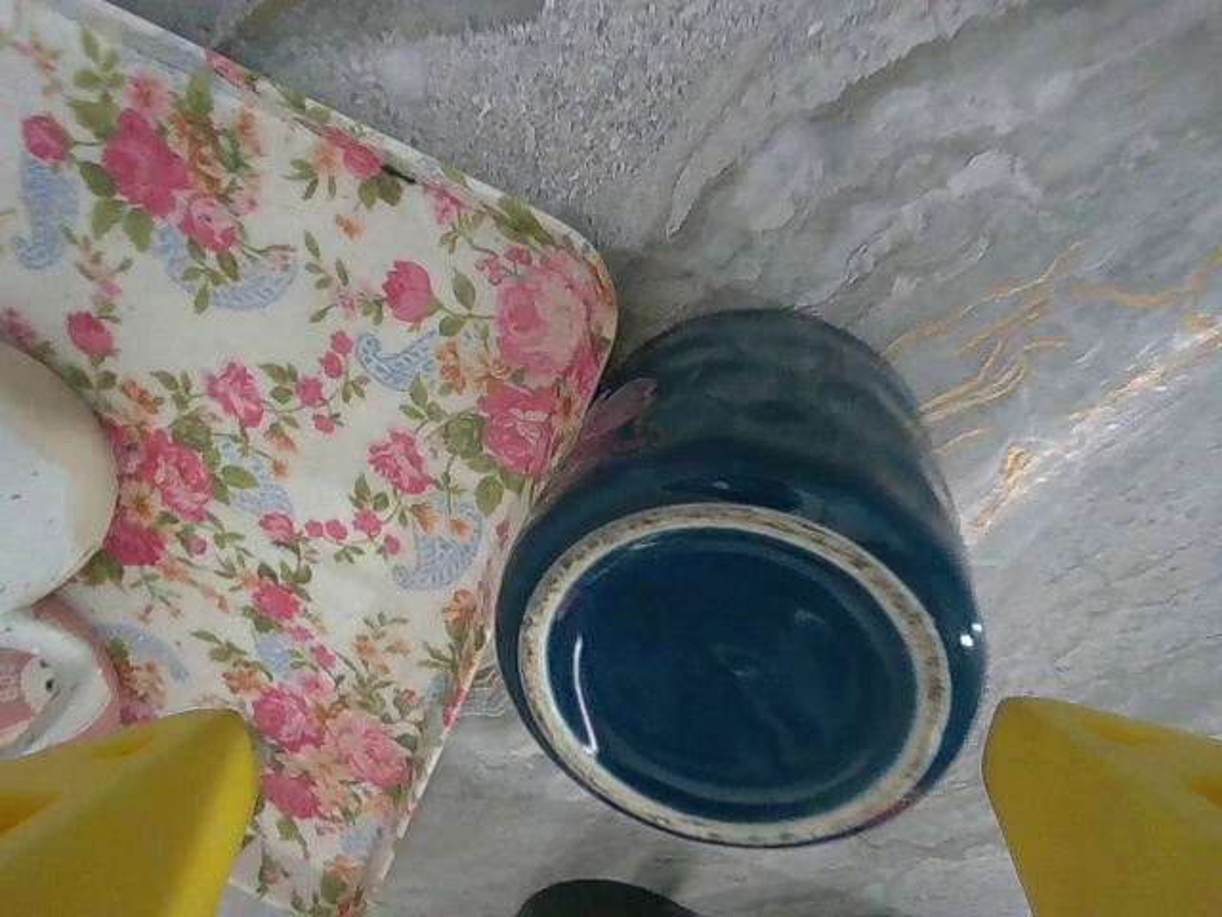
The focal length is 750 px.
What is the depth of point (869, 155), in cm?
16.2
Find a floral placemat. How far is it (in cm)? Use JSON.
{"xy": [333, 344], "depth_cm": 20.5}
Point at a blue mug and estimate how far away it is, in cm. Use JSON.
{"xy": [739, 639], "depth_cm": 11.9}
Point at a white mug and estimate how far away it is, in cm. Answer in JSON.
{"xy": [58, 459], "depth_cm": 21.3}
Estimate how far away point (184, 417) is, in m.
0.225
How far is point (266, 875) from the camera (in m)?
0.300
